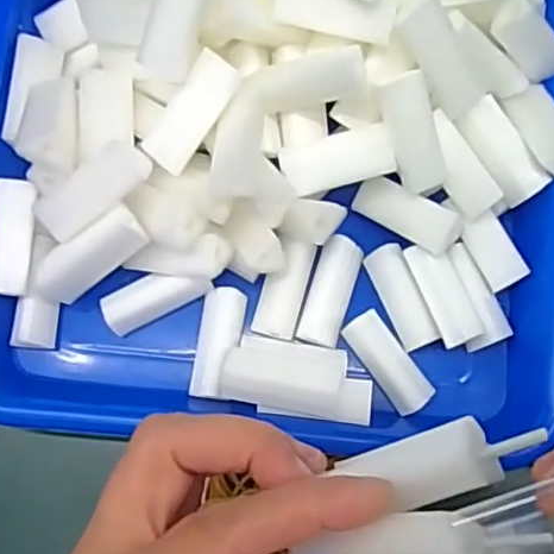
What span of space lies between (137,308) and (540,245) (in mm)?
172

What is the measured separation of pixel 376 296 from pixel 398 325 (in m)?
0.016

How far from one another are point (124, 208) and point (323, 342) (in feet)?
0.322

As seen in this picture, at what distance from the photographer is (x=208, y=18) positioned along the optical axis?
26.1 centimetres

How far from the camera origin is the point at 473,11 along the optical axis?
0.282 m

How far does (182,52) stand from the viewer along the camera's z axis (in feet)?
0.853

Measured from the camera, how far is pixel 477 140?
29.1cm

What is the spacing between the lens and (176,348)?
296 mm

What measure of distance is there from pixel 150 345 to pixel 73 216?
6.3cm

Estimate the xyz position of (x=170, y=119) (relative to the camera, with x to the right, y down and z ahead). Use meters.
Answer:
(-0.040, -0.059, 0.271)

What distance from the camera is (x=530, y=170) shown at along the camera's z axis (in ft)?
0.928

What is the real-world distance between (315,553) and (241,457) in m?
0.033

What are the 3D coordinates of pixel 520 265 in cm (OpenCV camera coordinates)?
(10.5, -0.4, 29.3)

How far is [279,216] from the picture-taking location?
272 millimetres

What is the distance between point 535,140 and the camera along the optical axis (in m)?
0.284

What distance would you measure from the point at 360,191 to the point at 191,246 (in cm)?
7.9

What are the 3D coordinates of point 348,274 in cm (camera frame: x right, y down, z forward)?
(3.1, 0.0, 29.7)

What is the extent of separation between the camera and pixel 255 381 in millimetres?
272
